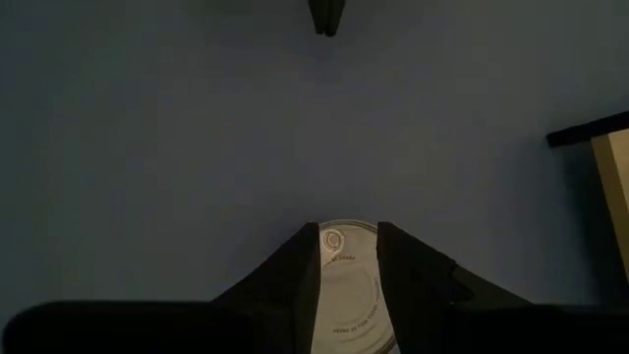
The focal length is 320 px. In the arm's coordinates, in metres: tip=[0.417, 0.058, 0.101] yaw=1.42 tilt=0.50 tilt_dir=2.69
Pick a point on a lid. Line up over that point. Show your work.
Lid: pixel (352, 323)
Going straight down, the gripper lands at: (307, 226)
Error right in the image ≈ 0.022 m
Error up in the image ≈ -0.054 m
Image right, in the arm's axes = (cos(yaw), sin(yaw)) = (cos(1.42), sin(1.42)) = (0.150, 0.989)
Image up, in the arm's axes = (-sin(yaw), cos(yaw)) = (-0.989, 0.150)
Move = error right · image right + error up · image up = 0.022 · (0.150, 0.989) + (-0.054) · (-0.989, 0.150) = (0.057, 0.014) m
Goal = tip + move = (0.417, 0.058) + (0.057, 0.014) = (0.474, 0.072) m
Length of the move = √(0.057² + 0.014²) = 0.059 m
Lined up already (within 0.02 m)? 0.059 ≥ 0.02, so no
